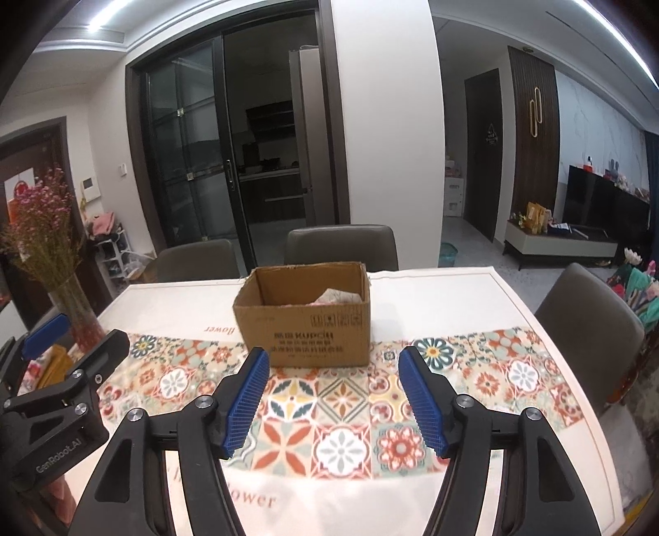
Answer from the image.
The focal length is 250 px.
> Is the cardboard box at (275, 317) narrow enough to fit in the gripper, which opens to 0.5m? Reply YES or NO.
YES
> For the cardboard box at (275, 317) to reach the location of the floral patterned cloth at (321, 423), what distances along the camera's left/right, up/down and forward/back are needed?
right 0.075m, down 0.173m and back 0.036m
